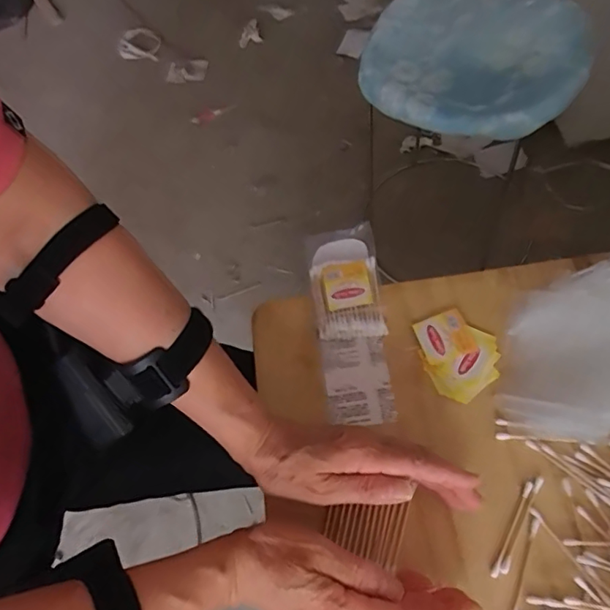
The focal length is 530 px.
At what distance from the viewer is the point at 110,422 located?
356 millimetres

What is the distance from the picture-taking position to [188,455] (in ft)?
1.604

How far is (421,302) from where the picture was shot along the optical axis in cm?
46.6

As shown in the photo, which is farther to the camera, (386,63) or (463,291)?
(386,63)

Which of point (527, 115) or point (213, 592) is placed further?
point (527, 115)

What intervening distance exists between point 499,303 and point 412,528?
0.644ft

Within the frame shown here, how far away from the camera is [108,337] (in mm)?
332

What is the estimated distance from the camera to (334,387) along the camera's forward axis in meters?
0.438

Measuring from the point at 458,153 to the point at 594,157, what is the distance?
25.8 centimetres

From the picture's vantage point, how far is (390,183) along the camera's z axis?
3.875 ft

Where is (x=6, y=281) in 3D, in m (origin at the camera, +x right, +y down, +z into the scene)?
(-0.176, -0.014, 0.312)

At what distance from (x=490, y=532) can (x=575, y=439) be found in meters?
0.095

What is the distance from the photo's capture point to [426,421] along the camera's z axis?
42.1 cm

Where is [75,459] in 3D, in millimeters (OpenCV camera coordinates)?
(-207, 140, 478)

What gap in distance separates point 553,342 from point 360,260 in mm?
174

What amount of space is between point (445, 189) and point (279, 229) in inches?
14.40

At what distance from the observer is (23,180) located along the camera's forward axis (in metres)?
0.289

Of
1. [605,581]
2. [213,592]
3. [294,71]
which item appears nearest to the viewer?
[213,592]

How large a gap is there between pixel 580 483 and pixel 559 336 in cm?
11.0

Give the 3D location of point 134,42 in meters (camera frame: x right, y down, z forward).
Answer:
(-0.463, -0.711, 1.432)

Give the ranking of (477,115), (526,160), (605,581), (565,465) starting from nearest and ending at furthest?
1. (605,581)
2. (565,465)
3. (477,115)
4. (526,160)

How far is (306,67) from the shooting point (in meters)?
1.370

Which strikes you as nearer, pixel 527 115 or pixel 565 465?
pixel 565 465
